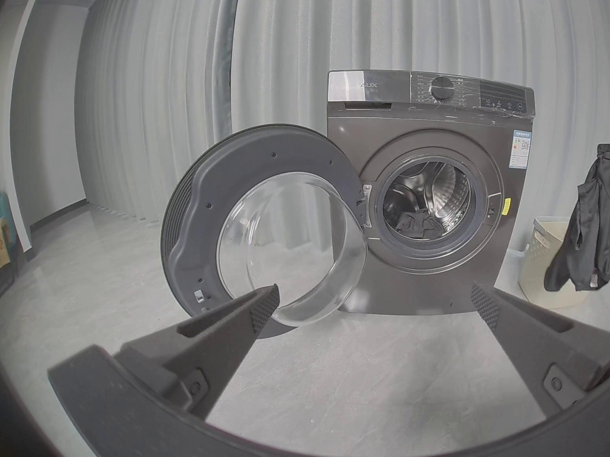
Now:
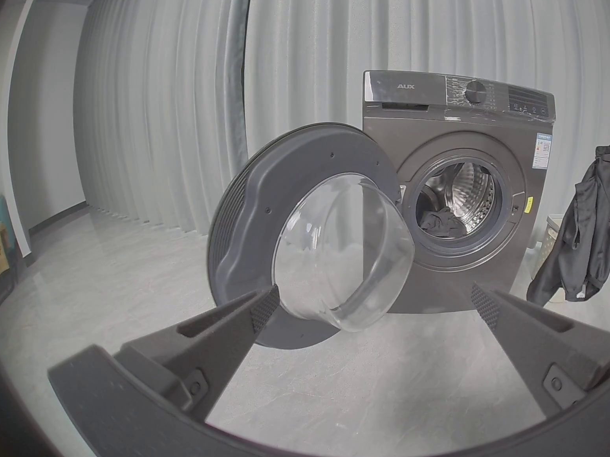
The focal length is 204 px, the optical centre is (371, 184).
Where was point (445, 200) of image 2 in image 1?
[425, 200]
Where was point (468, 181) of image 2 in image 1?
[451, 182]
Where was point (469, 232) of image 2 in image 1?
[445, 234]
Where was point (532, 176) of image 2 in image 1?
[510, 175]
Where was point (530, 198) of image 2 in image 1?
[508, 199]
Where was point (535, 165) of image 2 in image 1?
[512, 164]
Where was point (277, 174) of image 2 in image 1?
[217, 172]
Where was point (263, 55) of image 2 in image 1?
[249, 57]
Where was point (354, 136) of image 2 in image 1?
[301, 136]
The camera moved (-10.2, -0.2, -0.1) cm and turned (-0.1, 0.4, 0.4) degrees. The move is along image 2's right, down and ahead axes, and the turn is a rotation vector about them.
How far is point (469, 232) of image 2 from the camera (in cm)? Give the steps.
In image 1: (445, 234)
Lens distortion: too large to triangulate
Depth ≈ 69.7 cm
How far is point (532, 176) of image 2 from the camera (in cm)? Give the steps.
In image 1: (510, 175)
Lens distortion: too large to triangulate
Depth ≈ 54.7 cm
